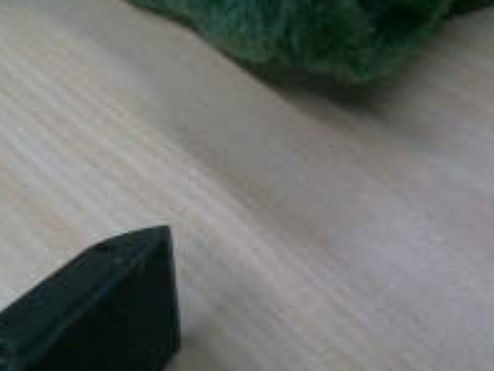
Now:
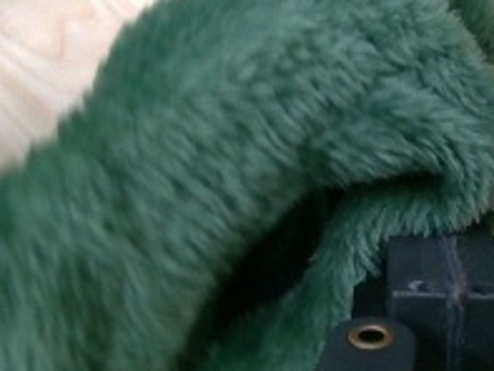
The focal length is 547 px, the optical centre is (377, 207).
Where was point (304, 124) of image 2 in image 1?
moved
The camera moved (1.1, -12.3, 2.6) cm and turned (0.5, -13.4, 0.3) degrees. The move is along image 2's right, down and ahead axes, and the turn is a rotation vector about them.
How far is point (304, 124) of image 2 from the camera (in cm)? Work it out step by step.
In image 1: it moved, so can't triangulate
Depth by eye ≈ 8.1 cm
